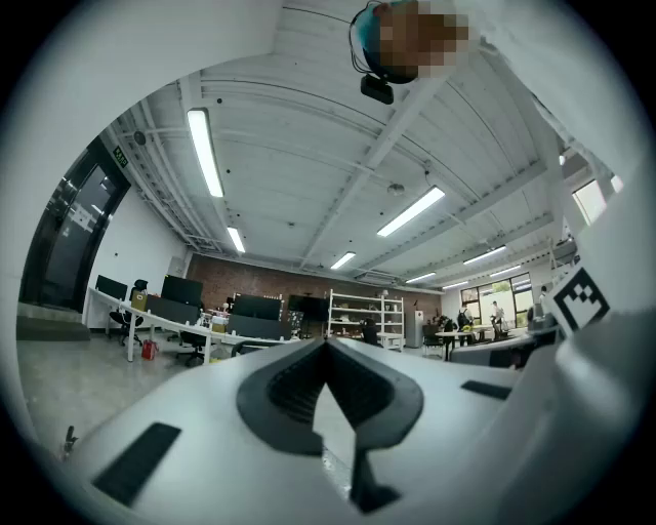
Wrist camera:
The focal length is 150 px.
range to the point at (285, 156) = 158.3 cm
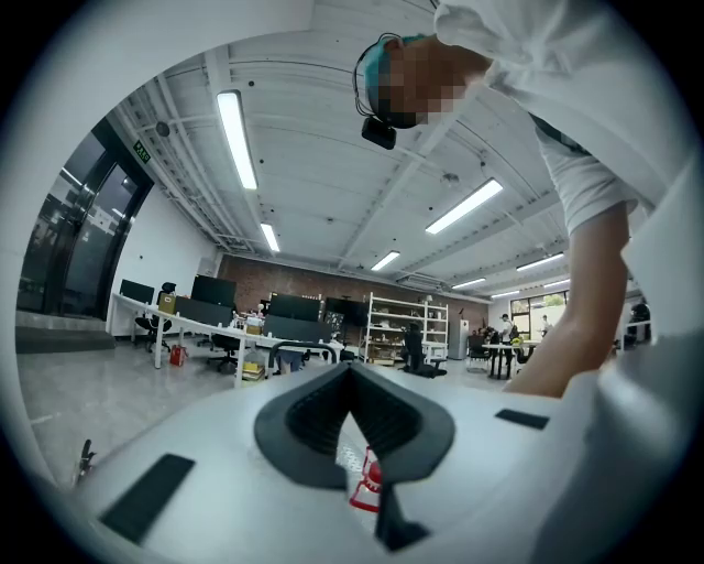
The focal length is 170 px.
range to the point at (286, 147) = 148.9 cm
